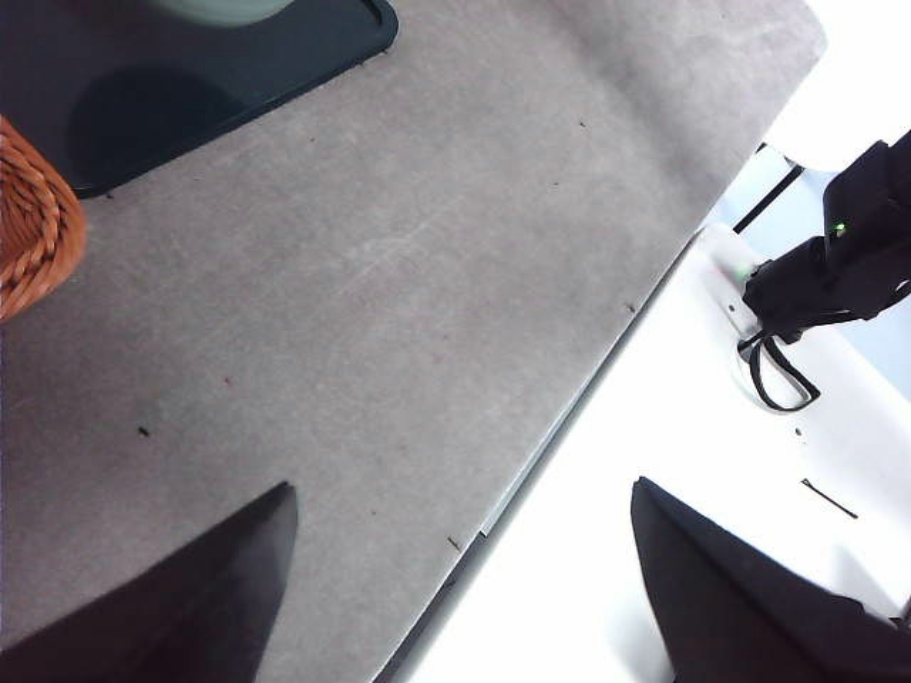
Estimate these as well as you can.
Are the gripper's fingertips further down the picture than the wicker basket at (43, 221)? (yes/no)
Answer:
yes
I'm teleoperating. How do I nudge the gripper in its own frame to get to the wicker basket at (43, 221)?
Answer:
left: 16.2 cm, then up: 2.8 cm, then forward: 14.2 cm
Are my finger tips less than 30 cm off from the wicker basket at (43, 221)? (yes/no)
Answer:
yes
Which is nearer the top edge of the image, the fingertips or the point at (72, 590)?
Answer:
the fingertips
